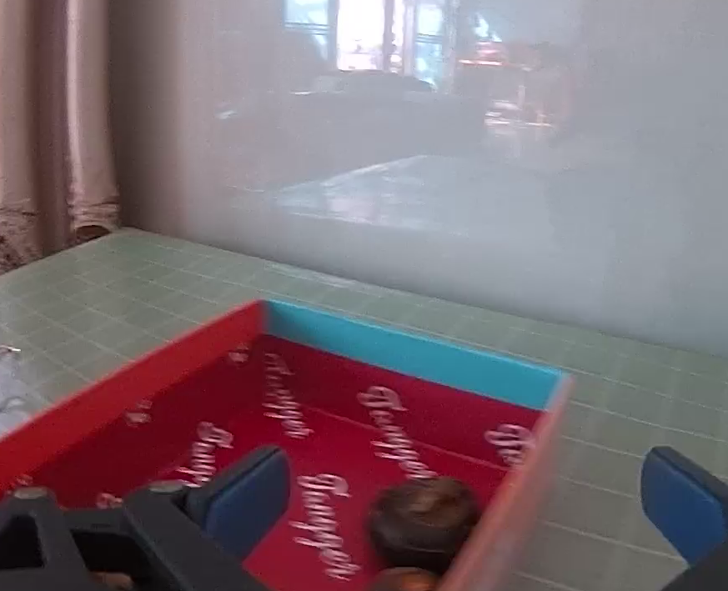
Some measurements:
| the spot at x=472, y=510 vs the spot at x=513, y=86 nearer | The spot at x=472, y=510 |
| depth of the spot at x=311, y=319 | 31 cm |
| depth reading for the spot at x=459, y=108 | 46 cm |
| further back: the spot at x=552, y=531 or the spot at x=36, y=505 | The spot at x=552, y=531 |
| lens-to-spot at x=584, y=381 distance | 34 cm |
